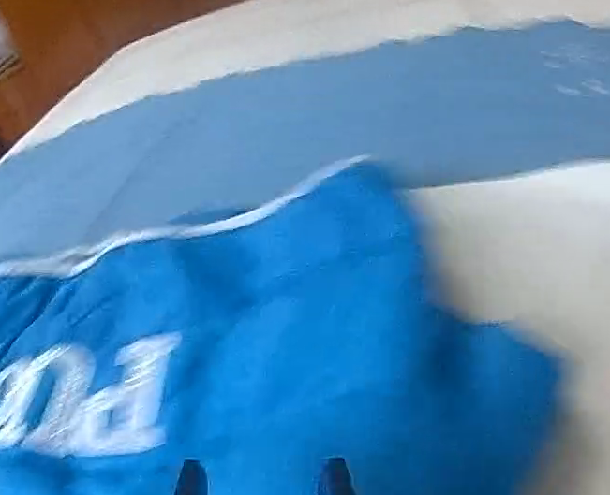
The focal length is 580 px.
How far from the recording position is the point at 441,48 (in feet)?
1.738

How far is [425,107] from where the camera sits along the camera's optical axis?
43.3 cm

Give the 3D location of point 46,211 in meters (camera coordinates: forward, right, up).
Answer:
(0.507, -0.241, 0.039)

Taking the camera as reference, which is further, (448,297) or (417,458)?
(448,297)

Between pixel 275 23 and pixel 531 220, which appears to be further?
pixel 275 23

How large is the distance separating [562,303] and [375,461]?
0.130m

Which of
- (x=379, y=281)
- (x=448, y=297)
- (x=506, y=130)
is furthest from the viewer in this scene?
(x=506, y=130)

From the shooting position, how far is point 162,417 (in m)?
0.203

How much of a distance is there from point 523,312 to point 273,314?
0.365ft

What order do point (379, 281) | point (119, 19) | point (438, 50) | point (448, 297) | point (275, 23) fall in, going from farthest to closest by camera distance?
1. point (119, 19)
2. point (275, 23)
3. point (438, 50)
4. point (448, 297)
5. point (379, 281)

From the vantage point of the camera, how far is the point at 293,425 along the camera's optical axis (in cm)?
17.6

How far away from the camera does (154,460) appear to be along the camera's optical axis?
19.1cm

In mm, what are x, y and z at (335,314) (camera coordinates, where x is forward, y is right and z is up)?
(205, 11, -24)

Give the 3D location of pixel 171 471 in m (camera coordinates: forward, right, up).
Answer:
(0.186, -0.046, -0.077)

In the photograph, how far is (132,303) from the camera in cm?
26.3

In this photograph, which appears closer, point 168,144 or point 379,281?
point 379,281

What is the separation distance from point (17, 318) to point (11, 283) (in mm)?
34

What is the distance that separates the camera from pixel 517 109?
1.287 feet

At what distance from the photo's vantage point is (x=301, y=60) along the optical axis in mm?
616

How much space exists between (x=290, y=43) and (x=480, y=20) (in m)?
0.235

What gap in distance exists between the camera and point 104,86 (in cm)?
85.9

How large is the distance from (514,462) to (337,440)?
0.061m

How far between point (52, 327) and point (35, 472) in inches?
3.58
